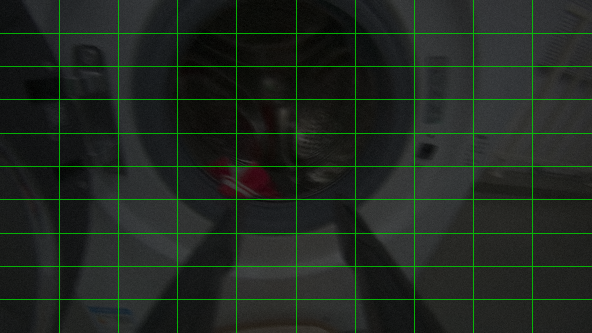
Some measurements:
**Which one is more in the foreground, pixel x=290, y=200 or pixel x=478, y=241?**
Of pixel x=290, y=200 and pixel x=478, y=241, the lower depth value goes to pixel x=290, y=200.

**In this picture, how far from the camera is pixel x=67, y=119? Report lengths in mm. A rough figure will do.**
Pixel x=67, y=119 appears at a camera distance of 185 millimeters.

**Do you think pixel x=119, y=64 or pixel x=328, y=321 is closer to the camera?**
Comparing how far pixel x=119, y=64 and pixel x=328, y=321 are from the camera, the nearer is pixel x=119, y=64.

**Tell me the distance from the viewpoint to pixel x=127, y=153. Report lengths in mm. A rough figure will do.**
Pixel x=127, y=153 is at a depth of 253 millimeters.

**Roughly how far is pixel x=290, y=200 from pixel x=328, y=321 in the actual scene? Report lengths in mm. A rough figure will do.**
As the crow flies, pixel x=290, y=200 to pixel x=328, y=321 is 276 millimeters.

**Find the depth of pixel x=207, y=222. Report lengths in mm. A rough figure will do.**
Relative to the camera, pixel x=207, y=222 sits at a depth of 314 millimeters.

